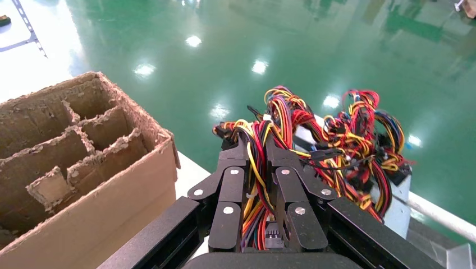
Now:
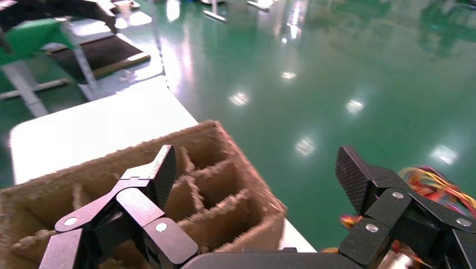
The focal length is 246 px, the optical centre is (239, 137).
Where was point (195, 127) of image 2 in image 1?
[74, 79]
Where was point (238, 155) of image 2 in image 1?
[125, 99]
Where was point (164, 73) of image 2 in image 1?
[35, 39]
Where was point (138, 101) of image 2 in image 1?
[4, 69]
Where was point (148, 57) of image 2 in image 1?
[6, 19]
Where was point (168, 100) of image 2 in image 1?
[47, 66]
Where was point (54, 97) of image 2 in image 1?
out of view
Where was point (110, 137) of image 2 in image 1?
out of view
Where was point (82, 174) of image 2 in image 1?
out of view
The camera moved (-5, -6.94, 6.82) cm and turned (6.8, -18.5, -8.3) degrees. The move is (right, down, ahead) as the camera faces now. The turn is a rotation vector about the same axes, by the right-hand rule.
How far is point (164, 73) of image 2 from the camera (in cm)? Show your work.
Match in image 1: (35, 39)
Lens distortion: small
Without the rotation = (35, 39) rotated by (-6.8, 18.5, 8.3) degrees = (159, 67)
Shift in y = 67 - 73 = -6 px, too small to triangulate
Depth by eye ≈ 181.0 cm
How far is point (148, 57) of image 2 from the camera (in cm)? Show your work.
Match in image 1: (6, 19)
Lens distortion: small
Without the rotation = (6, 19) rotated by (-6.8, 18.5, 8.3) degrees = (143, 52)
Shift in x = 143 - 148 = -5 px, too small to triangulate
Depth by eye ≈ 189.2 cm
